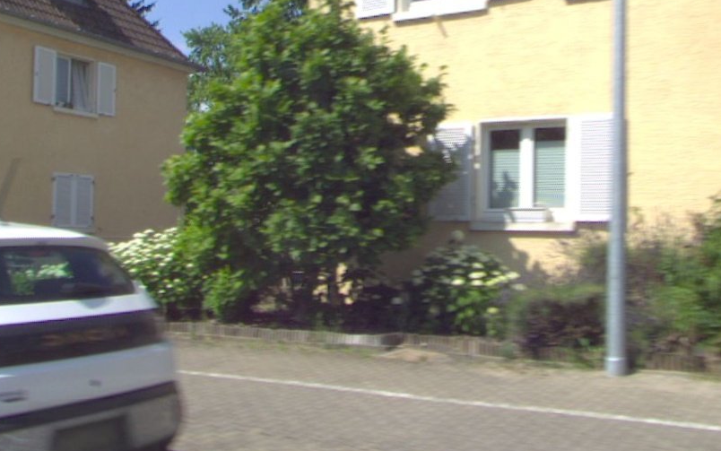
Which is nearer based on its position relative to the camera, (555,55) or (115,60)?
(555,55)

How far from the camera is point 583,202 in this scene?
11216 millimetres

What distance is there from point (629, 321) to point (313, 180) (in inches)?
152

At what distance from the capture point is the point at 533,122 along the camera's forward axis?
11.8 meters

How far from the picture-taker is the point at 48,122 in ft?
71.7

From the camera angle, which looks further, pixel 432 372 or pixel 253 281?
pixel 253 281

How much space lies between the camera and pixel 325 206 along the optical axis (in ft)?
34.2

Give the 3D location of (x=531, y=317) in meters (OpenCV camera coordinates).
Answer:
(1.69, 0.87, 8.65)

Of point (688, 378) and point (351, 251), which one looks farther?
point (351, 251)

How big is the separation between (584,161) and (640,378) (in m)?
3.77

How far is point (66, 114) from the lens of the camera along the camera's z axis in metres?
22.4

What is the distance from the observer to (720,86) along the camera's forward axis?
10.4 metres

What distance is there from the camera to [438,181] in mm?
11031

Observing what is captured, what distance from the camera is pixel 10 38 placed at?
20.8 meters

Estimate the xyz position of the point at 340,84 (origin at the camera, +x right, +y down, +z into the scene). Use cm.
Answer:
(-24, -163, 1056)

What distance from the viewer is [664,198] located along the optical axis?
10.7 m

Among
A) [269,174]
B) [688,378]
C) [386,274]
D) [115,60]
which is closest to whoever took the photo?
[688,378]

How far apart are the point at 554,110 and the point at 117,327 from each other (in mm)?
8470

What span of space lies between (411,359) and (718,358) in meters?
3.02

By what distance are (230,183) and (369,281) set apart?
3337mm

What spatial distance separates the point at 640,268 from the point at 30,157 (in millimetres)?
15896

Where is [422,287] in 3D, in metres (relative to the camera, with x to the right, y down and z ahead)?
(0.80, 0.76, 11.21)

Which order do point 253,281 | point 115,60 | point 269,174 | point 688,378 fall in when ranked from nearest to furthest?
point 688,378, point 269,174, point 253,281, point 115,60
